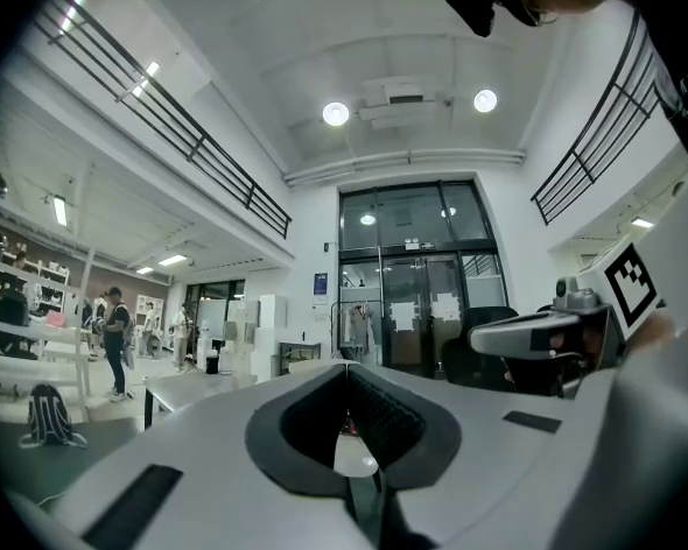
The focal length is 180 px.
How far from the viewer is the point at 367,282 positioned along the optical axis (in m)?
3.519

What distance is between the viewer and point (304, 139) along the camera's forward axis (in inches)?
151.46

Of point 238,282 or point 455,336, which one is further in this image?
point 238,282

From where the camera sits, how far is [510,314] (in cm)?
62.5

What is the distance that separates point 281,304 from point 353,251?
1.876m

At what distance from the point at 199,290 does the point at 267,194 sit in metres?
3.865

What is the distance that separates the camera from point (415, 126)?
3.269 m

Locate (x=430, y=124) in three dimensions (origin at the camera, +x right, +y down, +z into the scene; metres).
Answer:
(2.008, -3.561, 3.113)

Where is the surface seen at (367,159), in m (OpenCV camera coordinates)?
(0.533, -2.657, 3.579)

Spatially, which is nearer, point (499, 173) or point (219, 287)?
point (499, 173)

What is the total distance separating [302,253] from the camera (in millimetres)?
3806

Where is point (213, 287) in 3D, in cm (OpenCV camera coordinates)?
(-379.7, 34.5, 447.5)

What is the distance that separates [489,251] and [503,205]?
1.061m

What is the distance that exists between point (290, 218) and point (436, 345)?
165.76 inches

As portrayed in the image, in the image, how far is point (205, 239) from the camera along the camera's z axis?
110.93 inches

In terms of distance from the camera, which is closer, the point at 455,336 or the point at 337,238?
the point at 455,336

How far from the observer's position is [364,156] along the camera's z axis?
357.8 centimetres

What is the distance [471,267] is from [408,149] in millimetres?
3046

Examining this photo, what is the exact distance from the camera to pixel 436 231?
3447 mm

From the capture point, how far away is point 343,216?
417.4cm

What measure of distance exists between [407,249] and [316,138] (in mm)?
3622
